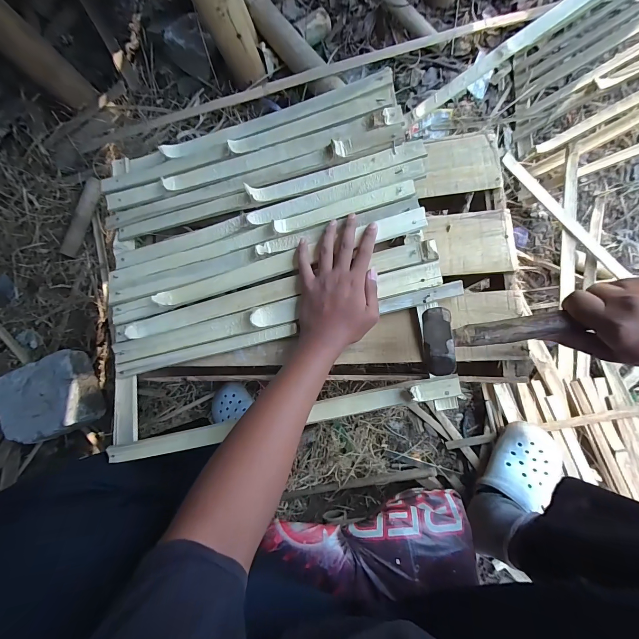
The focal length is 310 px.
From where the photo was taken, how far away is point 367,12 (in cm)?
81.7

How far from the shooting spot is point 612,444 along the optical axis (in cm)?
59.6

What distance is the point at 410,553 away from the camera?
470 mm

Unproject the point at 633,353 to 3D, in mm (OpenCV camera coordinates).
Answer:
(282, 31, 274)

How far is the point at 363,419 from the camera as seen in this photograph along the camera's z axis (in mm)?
729

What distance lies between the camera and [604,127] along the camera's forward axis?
60.1cm

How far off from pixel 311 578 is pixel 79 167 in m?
1.212

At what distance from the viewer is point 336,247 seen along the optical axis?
0.424m

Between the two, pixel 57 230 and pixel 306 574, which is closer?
pixel 306 574

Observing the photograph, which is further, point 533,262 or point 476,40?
point 476,40

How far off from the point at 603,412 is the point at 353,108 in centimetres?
73.5

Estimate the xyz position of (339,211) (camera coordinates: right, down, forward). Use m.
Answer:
(0.029, -0.156, 0.439)

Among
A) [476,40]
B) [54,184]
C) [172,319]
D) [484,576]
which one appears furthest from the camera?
[54,184]

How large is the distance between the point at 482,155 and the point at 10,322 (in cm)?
124.0

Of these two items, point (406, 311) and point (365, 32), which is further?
point (365, 32)

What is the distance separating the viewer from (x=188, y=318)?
1.504 feet

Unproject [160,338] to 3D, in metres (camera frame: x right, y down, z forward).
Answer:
(-0.244, 0.029, 0.467)

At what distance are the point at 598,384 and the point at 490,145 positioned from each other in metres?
0.535

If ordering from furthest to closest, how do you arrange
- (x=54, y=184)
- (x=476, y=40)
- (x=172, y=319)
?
(x=54, y=184)
(x=476, y=40)
(x=172, y=319)

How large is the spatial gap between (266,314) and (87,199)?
0.817 m

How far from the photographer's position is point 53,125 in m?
0.914

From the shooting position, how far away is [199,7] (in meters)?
0.678

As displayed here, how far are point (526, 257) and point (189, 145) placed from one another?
29.44 inches
